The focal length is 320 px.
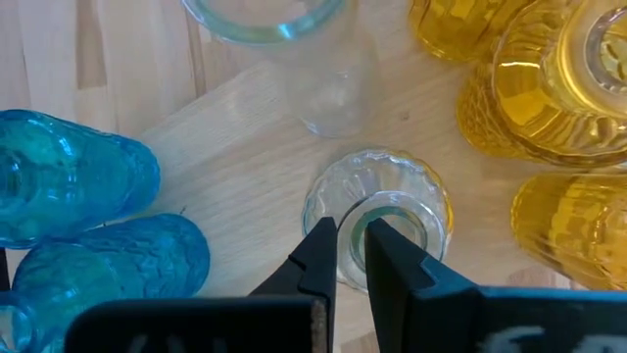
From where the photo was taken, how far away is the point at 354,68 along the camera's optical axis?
0.684 ft

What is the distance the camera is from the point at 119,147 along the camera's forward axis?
0.197 meters

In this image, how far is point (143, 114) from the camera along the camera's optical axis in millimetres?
280

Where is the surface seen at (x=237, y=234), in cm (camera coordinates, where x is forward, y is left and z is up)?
(22.4, 5.8, -4.1)

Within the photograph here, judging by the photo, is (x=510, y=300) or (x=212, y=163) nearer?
(x=510, y=300)

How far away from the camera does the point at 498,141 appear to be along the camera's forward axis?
151 millimetres

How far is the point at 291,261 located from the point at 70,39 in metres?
0.343

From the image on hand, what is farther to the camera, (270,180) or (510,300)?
(270,180)

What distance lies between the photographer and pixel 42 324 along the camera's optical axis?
13.6 centimetres

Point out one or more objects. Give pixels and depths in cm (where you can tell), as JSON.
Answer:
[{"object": "small clear vase", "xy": [377, 210]}, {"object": "amber vases", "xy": [549, 89], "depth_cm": 10.9}]

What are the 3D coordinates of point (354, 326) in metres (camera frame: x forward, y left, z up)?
(0.213, -0.023, -0.100)

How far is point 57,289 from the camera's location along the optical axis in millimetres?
141

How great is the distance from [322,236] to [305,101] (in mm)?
144

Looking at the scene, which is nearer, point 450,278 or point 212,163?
point 450,278

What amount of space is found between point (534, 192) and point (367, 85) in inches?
4.57

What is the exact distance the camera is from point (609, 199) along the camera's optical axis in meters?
0.122

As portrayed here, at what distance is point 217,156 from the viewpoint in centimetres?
22.5

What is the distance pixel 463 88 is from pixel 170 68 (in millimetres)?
235
